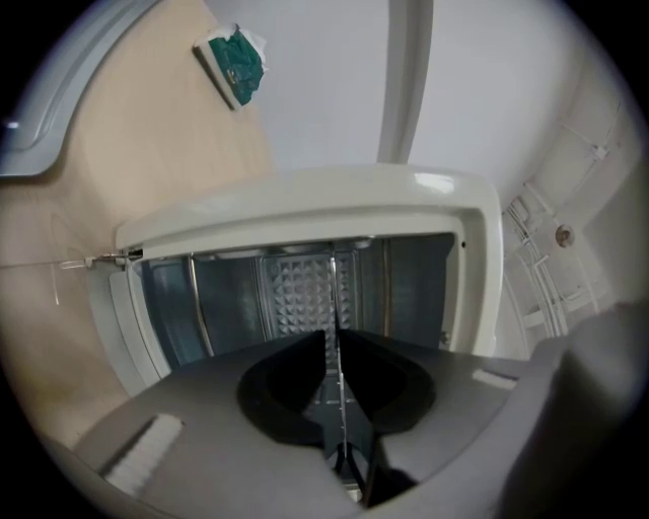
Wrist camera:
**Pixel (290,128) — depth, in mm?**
744 millimetres

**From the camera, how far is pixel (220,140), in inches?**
8.0 inches

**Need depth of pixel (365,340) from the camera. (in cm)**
8.2 centimetres

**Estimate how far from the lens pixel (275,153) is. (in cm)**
87.6 centimetres

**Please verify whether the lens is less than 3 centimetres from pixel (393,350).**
no

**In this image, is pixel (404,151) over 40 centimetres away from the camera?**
yes

